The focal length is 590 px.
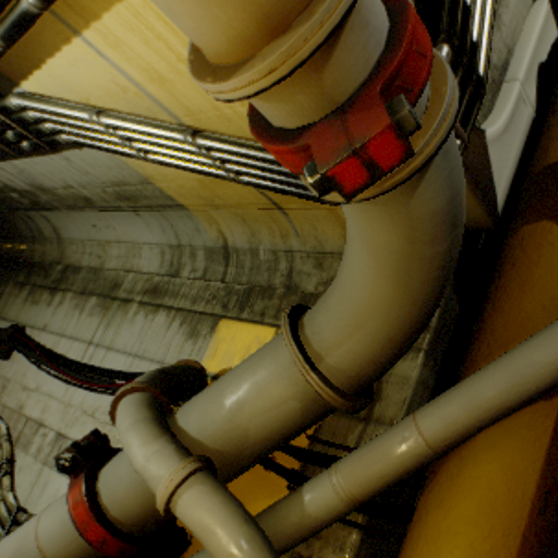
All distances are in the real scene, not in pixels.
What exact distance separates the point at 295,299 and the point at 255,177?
1.01m

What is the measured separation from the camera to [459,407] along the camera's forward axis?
248 centimetres

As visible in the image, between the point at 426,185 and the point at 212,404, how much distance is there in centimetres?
163

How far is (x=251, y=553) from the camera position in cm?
257

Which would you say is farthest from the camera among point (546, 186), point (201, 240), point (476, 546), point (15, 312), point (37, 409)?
point (15, 312)

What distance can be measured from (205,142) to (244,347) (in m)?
1.52

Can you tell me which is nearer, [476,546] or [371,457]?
[476,546]

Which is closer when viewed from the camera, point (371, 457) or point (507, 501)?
point (507, 501)

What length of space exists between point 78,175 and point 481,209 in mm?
3408

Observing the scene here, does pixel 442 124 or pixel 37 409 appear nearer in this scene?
pixel 442 124

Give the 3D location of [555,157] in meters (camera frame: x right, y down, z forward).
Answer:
(1.46, -0.63, 2.98)

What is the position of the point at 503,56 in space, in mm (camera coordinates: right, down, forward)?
(1329, -1284, 3426)

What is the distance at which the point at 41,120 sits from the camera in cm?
411

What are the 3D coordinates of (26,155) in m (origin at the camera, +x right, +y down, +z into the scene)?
(-1.95, -0.94, 5.31)

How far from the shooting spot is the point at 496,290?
114 inches

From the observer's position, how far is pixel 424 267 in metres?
2.35

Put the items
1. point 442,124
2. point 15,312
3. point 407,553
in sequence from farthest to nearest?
point 15,312 > point 407,553 > point 442,124

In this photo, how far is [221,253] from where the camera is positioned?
4921mm

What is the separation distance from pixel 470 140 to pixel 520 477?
174 cm

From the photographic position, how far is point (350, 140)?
1.71 metres

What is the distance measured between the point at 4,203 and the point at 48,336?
1.77m

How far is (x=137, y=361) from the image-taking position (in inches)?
202

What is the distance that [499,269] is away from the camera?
9.70ft
